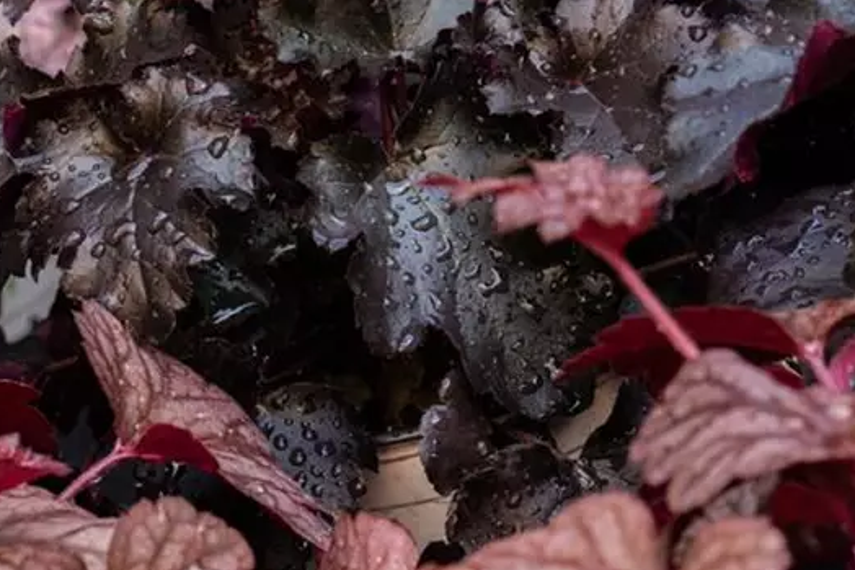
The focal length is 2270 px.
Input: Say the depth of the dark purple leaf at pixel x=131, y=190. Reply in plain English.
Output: Looks like 0.632 metres.
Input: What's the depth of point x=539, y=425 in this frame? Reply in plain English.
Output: Estimated at 0.666 metres.
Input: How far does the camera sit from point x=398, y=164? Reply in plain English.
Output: That's 0.656 metres.
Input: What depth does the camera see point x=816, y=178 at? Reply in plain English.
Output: It's about 0.641 metres away.
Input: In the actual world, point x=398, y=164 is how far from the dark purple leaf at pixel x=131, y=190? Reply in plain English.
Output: I'd say 0.079 metres.
